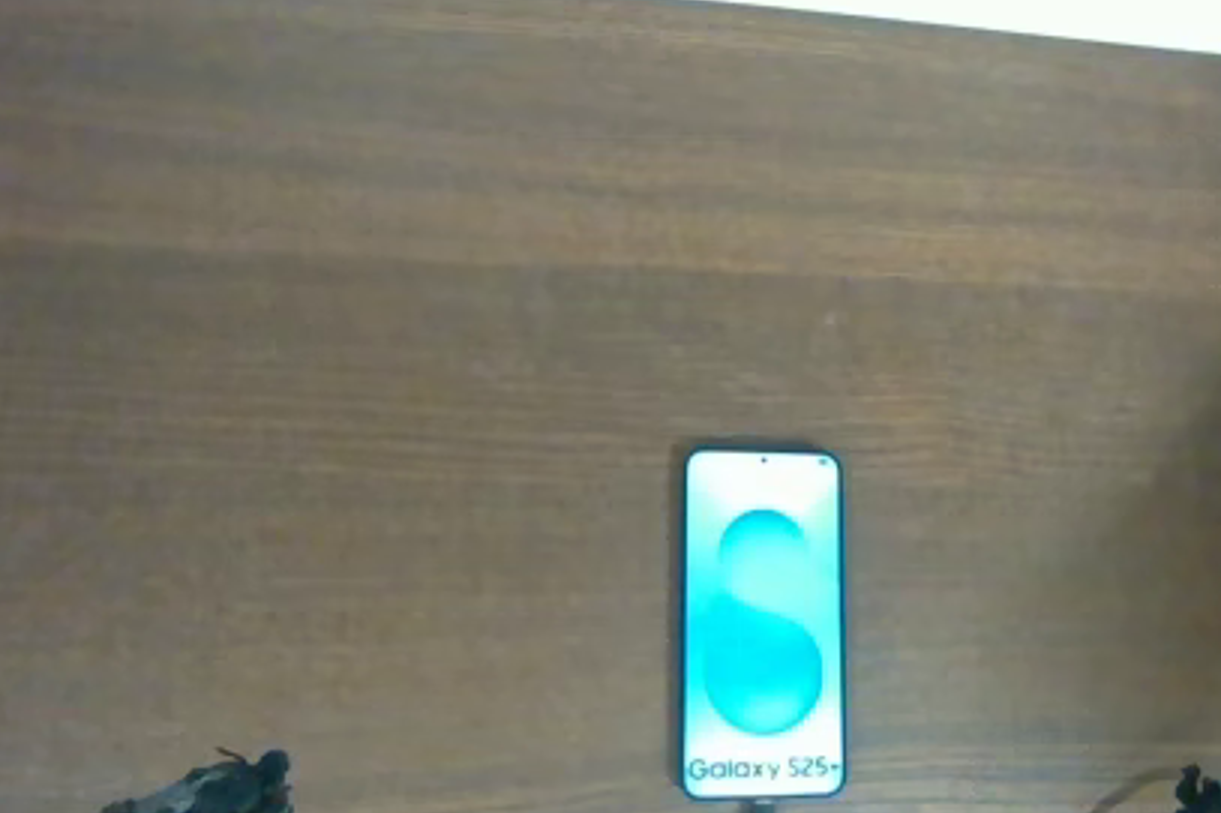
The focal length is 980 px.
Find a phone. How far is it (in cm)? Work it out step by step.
Pixel: (766, 733)
Edge pixels: (762, 448), (762, 796)
Size in pixels = 796 − 448 = 348 px
Physical size ≈ 15.8 cm
Depth = focal length × physical size ÷ size in pixels = 980 × 15.8 ÷ 348 = 44.5 cm
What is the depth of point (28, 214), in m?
0.424
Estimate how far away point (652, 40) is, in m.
0.496
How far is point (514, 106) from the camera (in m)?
0.476
